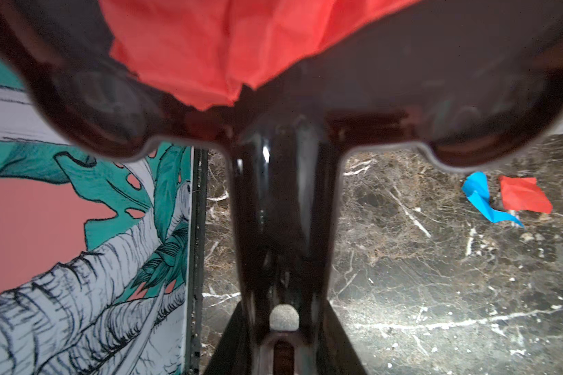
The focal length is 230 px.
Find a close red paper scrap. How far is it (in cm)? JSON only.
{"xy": [522, 196], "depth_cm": 32.5}
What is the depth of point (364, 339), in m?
0.366
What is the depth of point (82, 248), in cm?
26.6
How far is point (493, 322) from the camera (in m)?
0.333
